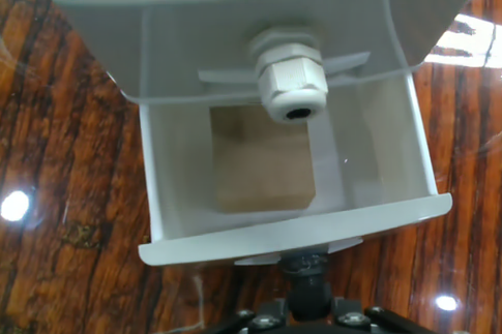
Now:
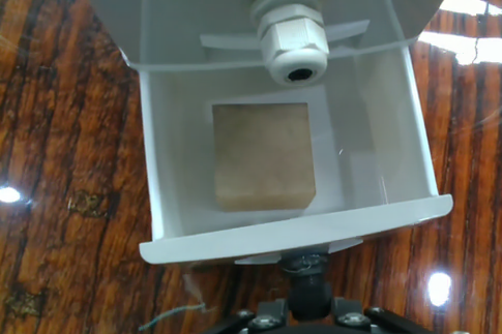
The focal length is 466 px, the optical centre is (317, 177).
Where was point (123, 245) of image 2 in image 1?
[115, 278]
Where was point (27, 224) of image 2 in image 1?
[17, 255]
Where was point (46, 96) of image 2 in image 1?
[40, 124]
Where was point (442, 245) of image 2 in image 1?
[444, 280]
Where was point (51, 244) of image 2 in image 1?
[41, 276]
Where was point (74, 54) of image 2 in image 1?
[70, 81]
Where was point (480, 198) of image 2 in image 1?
[484, 230]
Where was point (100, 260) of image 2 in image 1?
[91, 292]
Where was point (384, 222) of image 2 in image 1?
moved
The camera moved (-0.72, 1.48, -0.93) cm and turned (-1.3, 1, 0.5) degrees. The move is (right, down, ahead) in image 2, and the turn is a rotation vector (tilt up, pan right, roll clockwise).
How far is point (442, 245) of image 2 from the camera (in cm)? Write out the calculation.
In image 1: (444, 280)
Lens distortion: small
Without the rotation = (444, 280) rotated by (1.3, -1, -0.5) degrees = (436, 267)
Shift in y = 267 − 245 = 22 px
Pixels from centre = 267 − 177 = 90 px
Depth = (focal length × move down − pixels from centre × move ahead) / shift = (466 × 1.48 − 90 × (-0.93)) / 22 = (689.68 − (-83.7)) / 22 = 773.38 / 22 = 35.2 cm
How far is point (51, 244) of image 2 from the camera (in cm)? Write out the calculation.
In image 1: (41, 276)
Lens distortion: small
Without the rotation = (41, 276) rotated by (1.3, -1, -0.5) degrees = (32, 268)
Shift in y = 268 − 244 = 24 px
Pixels from centre = 268 − 177 = 91 px
Depth = (focal length × move down − pixels from centre × move ahead) / shift = (466 × 1.48 − 91 × (-0.93)) / 24 = (689.68 − (-84.63)) / 24 = 774.31 / 24 = 32.3 cm
